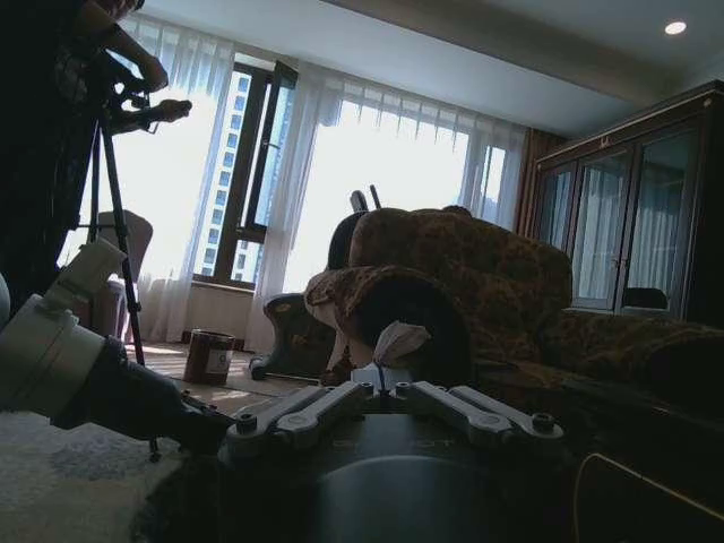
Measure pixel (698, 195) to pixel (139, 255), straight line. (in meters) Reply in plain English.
I'd say 3.28 m.
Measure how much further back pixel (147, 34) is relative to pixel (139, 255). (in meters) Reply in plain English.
About 0.49 m further away.
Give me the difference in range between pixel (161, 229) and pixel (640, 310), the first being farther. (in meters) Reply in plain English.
About 0.59 m further away.
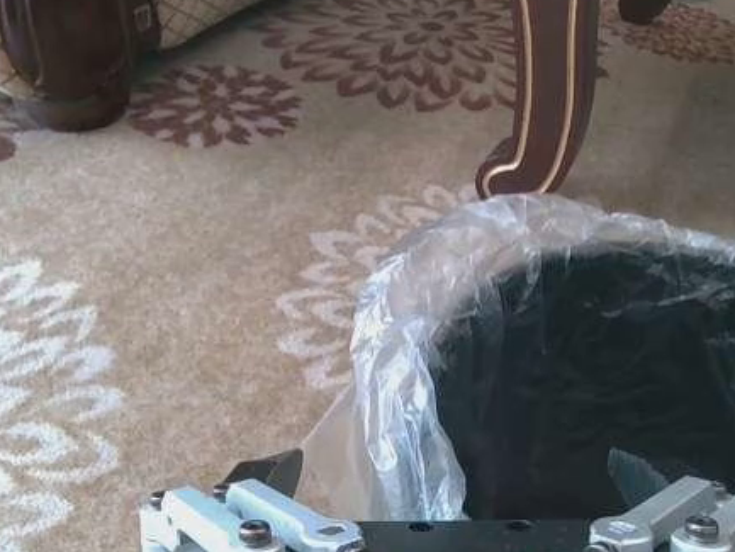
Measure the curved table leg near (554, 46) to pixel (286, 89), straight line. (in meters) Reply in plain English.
I'd say 0.43 m.
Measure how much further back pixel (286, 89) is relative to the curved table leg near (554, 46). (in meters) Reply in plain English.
About 0.33 m further away.
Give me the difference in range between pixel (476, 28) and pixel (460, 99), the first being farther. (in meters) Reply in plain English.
About 0.19 m further away.
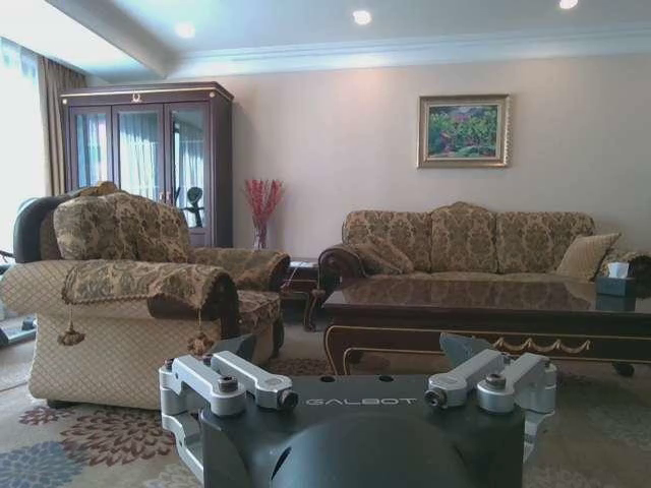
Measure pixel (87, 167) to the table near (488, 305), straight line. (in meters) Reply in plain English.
I'd say 3.86 m.
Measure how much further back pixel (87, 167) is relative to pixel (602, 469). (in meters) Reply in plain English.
About 2.48 m further away.
